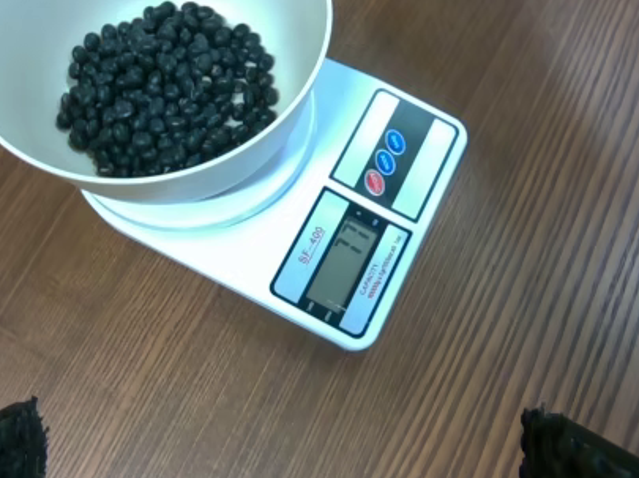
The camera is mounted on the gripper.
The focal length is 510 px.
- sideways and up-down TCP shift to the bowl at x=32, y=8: 13.3 centimeters to the left; 7.1 centimeters up.
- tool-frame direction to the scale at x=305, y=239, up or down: Down.
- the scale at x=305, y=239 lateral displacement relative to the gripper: 0.6 centimeters to the right.
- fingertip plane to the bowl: 21.5 centimeters.
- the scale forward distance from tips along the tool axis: 18.2 centimeters.
